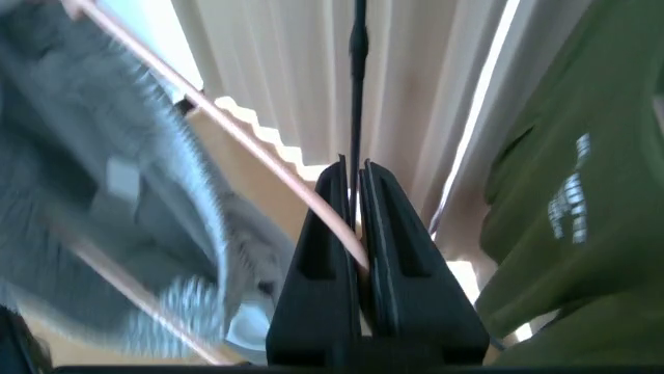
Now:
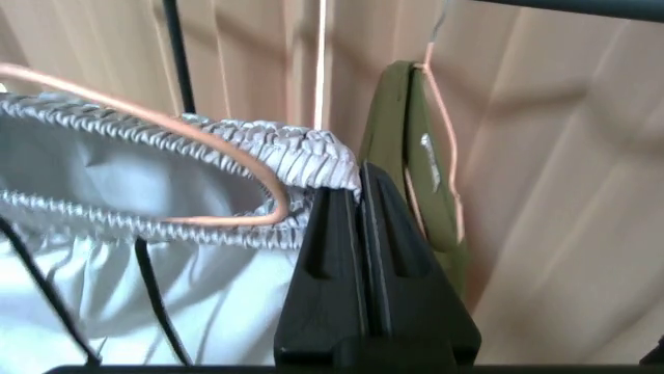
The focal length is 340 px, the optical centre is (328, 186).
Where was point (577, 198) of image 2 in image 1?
out of view
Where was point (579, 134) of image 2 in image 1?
out of view
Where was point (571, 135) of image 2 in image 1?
out of view
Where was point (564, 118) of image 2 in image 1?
out of view
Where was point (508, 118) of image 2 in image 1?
out of view
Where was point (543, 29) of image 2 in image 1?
out of view
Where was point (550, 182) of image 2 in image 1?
out of view
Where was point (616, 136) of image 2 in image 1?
out of view
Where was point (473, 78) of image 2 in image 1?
out of view
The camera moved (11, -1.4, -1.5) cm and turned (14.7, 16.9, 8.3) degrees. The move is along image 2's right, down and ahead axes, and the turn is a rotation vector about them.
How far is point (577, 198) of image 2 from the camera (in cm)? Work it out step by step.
Match in image 1: out of view, so can't triangulate
Depth by eye ≈ 55.9 cm
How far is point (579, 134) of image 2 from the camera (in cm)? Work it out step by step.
Match in image 1: out of view, so can't triangulate
Depth by eye ≈ 50.2 cm
